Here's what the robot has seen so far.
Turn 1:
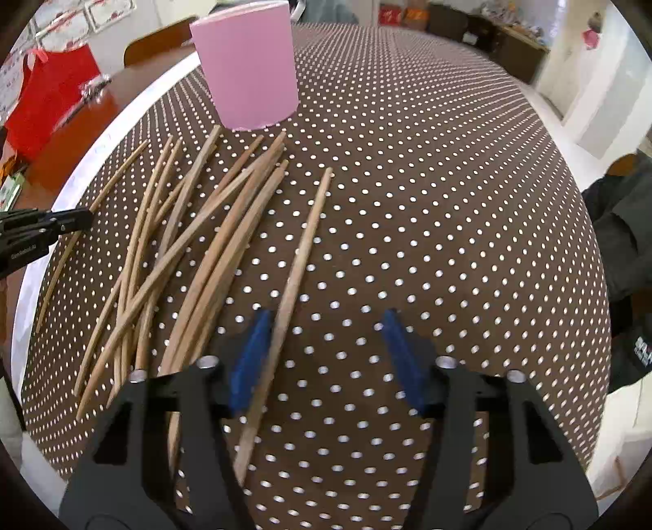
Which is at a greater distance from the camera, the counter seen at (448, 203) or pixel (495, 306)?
I'd go with the counter seen at (448, 203).

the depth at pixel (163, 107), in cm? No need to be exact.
Somewhere near 21 cm.

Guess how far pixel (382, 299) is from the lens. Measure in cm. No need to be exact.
12 cm, roughly.

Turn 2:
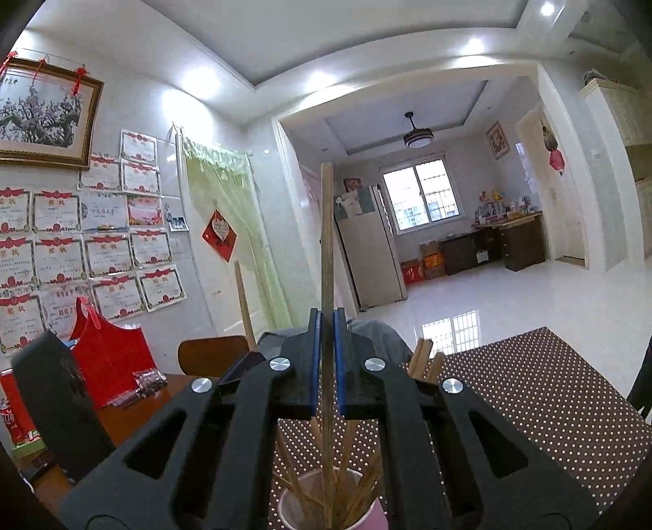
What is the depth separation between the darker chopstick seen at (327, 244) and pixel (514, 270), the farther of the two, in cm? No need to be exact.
217 cm.

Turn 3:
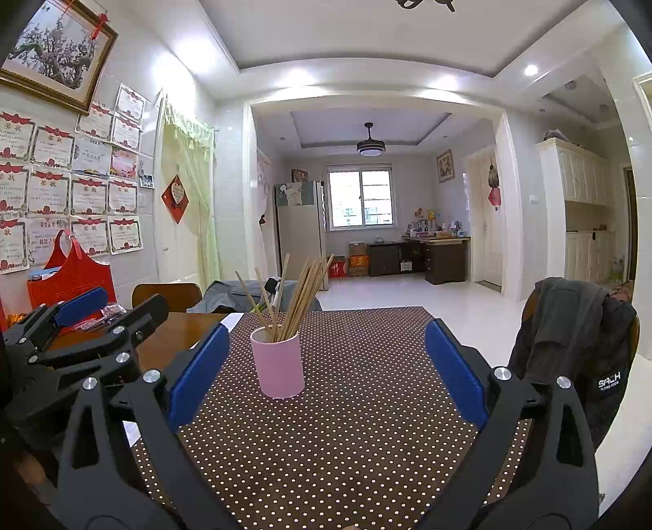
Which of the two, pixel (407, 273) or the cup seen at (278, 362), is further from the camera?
Probably pixel (407, 273).

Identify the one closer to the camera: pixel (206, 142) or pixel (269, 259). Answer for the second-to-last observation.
Pixel (206, 142) is in front.

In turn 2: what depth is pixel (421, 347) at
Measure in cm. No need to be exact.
Approximately 12 cm.

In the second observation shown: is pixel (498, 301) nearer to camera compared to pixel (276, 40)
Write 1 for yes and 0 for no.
0

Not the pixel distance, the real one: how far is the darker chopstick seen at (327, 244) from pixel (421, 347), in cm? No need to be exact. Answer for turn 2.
I'd say 8 cm.

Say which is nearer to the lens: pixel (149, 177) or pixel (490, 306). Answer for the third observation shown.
Closer: pixel (149, 177)

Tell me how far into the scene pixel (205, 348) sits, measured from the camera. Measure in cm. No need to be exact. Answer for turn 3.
Pixel (205, 348) sits about 9 cm away.

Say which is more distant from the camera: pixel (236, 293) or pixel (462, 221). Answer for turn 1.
That's pixel (462, 221).

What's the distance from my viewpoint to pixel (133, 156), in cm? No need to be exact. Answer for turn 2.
About 93 cm.

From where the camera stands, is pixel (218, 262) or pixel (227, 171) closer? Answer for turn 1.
pixel (218, 262)

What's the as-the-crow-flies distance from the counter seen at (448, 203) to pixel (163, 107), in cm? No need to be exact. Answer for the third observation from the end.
The distance is about 30 cm.

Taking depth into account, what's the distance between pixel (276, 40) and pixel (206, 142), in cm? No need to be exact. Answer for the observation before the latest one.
approx 86 cm

